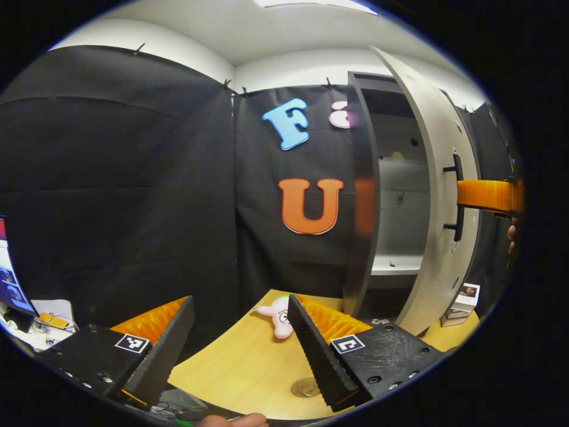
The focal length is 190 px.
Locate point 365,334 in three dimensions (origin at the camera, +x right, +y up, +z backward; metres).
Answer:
(0.047, -0.070, -0.074)

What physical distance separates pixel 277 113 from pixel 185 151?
569 millimetres

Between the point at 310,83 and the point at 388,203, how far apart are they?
92.7cm

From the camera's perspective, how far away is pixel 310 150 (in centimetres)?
89.4

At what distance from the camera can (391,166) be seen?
62.3cm

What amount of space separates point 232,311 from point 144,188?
0.895 m

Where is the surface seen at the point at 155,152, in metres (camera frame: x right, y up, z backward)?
(-0.481, 0.276, -0.568)

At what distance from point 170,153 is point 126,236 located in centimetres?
41.3

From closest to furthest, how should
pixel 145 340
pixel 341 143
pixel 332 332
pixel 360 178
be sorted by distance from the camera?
pixel 145 340 < pixel 332 332 < pixel 360 178 < pixel 341 143

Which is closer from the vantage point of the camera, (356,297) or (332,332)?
(332,332)

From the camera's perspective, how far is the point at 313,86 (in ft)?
2.942

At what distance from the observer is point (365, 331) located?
0.078 meters

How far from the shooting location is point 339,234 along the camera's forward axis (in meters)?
0.845

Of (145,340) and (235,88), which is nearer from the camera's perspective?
(145,340)

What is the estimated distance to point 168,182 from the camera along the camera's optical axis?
0.632m

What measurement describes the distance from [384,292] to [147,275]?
94.1cm

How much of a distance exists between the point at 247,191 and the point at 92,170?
723mm

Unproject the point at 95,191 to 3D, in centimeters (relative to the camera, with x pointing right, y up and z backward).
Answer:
(-59.4, 8.5, -37.4)

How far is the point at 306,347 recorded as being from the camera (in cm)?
9.1

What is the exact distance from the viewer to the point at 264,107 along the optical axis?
0.946 m

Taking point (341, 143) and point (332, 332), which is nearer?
point (332, 332)

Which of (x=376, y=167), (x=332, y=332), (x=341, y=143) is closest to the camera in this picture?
(x=332, y=332)

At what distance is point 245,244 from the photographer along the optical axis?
0.977m
